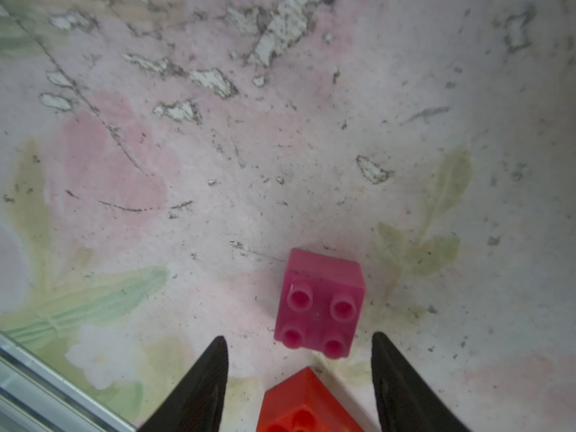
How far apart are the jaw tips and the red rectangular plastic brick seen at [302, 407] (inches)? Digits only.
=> 1.4
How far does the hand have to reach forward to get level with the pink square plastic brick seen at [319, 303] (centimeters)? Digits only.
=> 0.6
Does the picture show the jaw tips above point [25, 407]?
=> yes
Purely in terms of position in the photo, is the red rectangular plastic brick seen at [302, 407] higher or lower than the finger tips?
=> lower
